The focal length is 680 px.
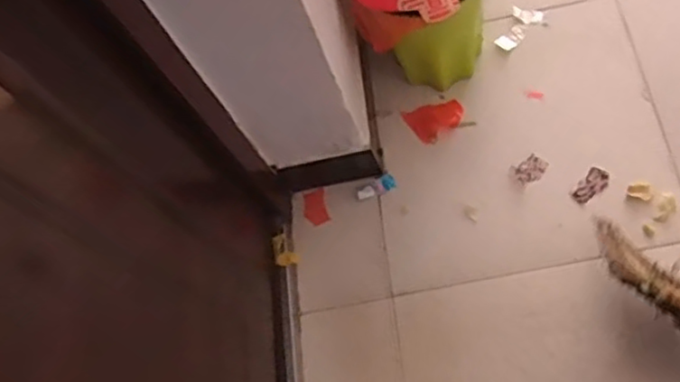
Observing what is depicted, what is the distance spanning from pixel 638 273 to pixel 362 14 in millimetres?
709

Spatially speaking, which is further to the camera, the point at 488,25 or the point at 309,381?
the point at 488,25

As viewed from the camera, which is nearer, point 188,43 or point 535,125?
point 188,43

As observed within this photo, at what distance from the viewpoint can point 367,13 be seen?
52.06 inches

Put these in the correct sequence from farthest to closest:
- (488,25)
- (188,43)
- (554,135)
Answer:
(488,25) > (554,135) > (188,43)

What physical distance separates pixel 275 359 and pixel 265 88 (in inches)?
19.72

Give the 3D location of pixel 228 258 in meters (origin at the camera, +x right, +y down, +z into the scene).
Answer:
(-0.178, 0.110, 1.133)

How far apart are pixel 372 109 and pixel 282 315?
20.44 inches

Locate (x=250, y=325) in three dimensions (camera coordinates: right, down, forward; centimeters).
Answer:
(-14.9, 23.0, 118.7)

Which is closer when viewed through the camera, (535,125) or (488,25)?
(535,125)

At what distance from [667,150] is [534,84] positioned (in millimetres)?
327

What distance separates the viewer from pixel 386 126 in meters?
1.557

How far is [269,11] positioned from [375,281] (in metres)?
0.574

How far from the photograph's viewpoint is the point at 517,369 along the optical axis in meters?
1.227

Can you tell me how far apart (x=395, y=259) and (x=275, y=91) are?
0.422 meters

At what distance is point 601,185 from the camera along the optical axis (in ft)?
4.494

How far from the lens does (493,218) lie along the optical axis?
1387 millimetres

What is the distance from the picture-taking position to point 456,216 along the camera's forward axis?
140.2cm

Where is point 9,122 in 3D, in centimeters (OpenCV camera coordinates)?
(-30.4, -6.4, 67.9)

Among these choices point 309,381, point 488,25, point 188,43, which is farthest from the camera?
point 488,25

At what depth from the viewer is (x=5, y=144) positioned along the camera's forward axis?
2.175 ft

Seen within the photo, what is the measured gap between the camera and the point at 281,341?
1330 mm

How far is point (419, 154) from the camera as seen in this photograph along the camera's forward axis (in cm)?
148.7
